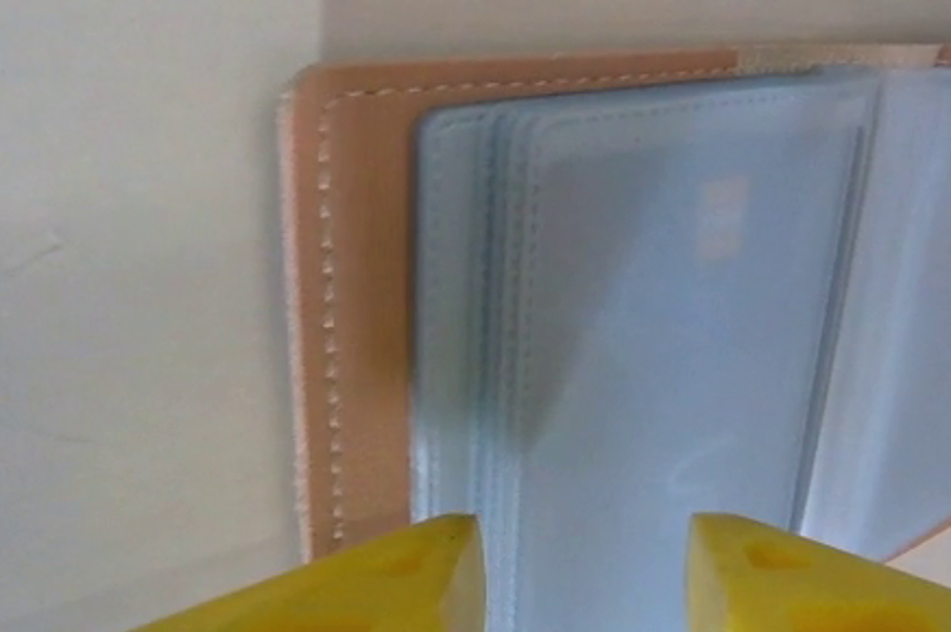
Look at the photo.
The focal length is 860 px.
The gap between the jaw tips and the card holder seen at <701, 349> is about 3.2 cm.
